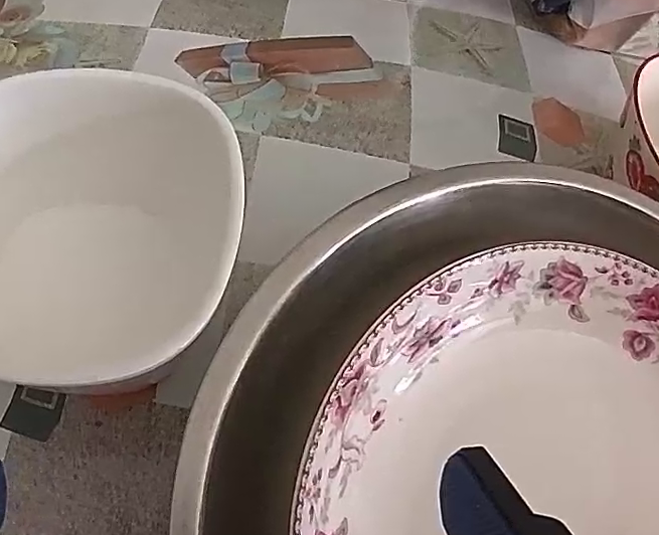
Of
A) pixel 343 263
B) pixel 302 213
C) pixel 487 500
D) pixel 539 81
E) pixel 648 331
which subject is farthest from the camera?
pixel 539 81

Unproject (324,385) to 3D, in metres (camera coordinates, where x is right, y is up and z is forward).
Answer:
(-0.001, -0.031, 0.161)

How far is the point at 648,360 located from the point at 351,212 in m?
0.12

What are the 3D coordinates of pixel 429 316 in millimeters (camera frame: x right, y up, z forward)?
(30, -14, 182)

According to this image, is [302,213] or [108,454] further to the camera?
[302,213]

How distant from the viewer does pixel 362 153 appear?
0.27 meters

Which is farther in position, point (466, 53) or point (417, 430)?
point (466, 53)

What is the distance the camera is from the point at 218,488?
0.14 meters

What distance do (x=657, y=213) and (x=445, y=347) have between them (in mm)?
99

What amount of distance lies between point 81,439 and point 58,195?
0.322 ft

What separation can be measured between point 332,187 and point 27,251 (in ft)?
0.41

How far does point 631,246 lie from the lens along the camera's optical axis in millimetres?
201

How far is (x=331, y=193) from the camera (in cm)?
25.5

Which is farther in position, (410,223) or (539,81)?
(539,81)

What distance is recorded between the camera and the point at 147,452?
7.68 inches

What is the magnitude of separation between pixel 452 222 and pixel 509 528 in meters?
0.12

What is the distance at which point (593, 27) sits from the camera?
31.0 cm

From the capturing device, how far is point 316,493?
0.486 feet

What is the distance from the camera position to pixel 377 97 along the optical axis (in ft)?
0.93

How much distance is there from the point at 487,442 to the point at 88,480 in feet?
0.43

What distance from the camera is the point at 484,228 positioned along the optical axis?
7.59 inches

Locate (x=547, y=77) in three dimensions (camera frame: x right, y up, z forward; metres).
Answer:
(0.122, 0.102, 0.312)

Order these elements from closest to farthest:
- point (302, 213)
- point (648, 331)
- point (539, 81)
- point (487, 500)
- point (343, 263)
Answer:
point (487, 500) → point (343, 263) → point (648, 331) → point (302, 213) → point (539, 81)
